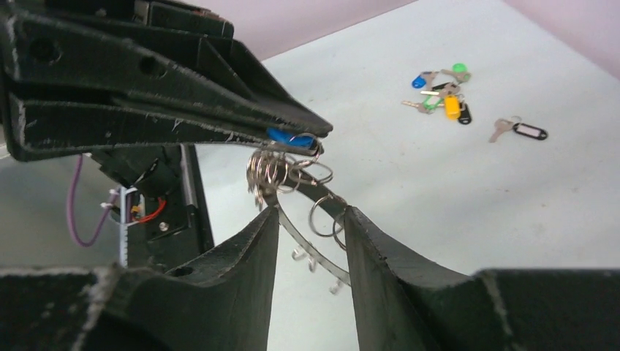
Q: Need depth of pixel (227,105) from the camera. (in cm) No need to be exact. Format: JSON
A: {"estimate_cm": 14}
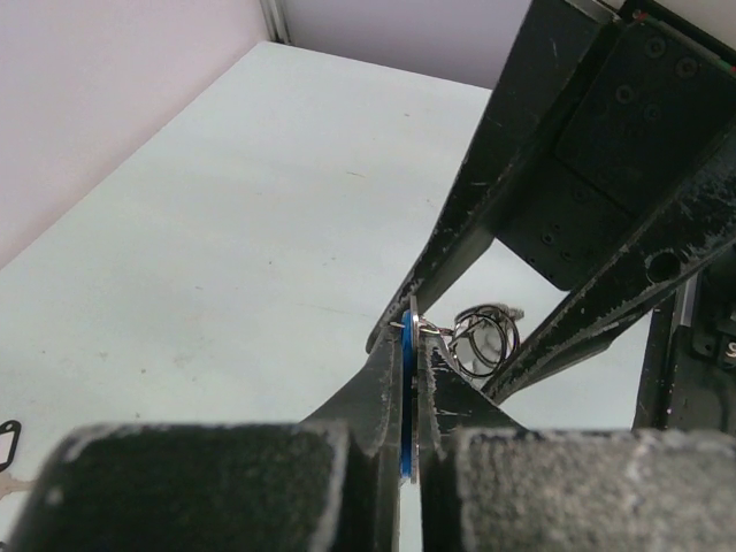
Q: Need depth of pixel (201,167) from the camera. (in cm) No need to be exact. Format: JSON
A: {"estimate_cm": 70}
